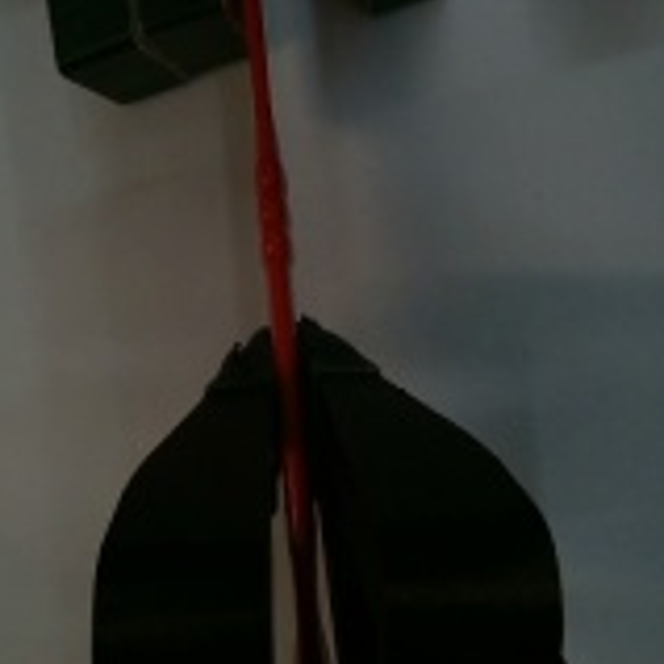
The distance from the camera to the surface at [327, 432] is 9.9 centimeters.
A string stretched from the surface at [423, 582] to the surface at [39, 156] would measure 16.0 centimeters.
Ranking the surface at [423, 582] and the surface at [215, 194] by depth, the farther comes out as the surface at [215, 194].
The camera is separated from the surface at [39, 156] by 18.6 centimeters.
Looking through the camera, the surface at [657, 469] is about 16.8 centimeters away.
